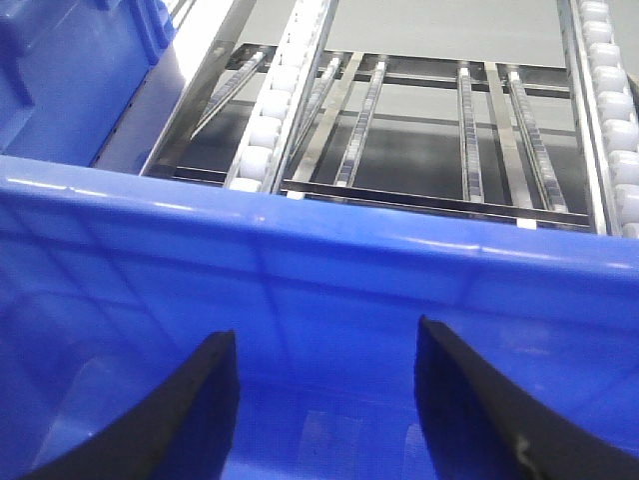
[request] Could you estimate how far the blue crate at (76, 57) is from the fingertips of the gripper? Roughly is fine.
[reply] 13 in
